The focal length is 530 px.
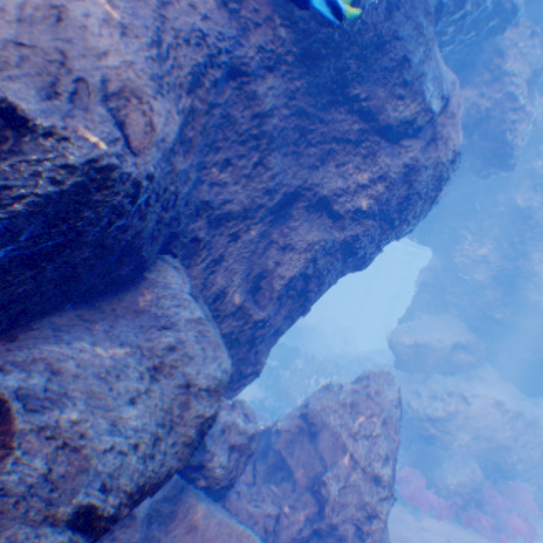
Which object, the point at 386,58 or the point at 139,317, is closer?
the point at 139,317

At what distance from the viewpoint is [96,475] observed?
11.3 ft

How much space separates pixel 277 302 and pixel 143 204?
3.23m

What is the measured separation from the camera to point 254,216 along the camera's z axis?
22.4ft

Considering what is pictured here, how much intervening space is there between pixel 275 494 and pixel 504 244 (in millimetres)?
13493

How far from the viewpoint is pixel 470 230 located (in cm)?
1894

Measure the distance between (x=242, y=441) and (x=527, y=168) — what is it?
14.7 m

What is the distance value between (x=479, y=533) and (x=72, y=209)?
14754 millimetres

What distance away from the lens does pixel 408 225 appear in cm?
880

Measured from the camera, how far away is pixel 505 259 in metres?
18.3

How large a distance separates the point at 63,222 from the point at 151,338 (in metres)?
1.29

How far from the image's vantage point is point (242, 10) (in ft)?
19.1

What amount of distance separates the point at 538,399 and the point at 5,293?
18.7 m

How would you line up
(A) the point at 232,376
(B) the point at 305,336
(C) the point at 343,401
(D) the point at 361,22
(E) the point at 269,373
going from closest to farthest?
(D) the point at 361,22
(A) the point at 232,376
(C) the point at 343,401
(E) the point at 269,373
(B) the point at 305,336

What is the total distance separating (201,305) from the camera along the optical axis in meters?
5.70

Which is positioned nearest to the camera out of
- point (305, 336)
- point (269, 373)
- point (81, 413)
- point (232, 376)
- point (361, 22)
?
point (81, 413)

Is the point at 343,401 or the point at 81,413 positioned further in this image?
the point at 343,401

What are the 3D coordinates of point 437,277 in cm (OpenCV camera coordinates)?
(672, 22, 2032)

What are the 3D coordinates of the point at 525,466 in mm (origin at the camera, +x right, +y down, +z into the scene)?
(8648, 6597, 16900)

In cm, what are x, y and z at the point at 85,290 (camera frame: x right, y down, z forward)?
(-148, 15, 473)

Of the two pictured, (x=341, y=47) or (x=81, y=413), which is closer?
(x=81, y=413)

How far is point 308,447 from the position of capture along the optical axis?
9307 mm

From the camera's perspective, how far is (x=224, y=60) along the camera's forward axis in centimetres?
577
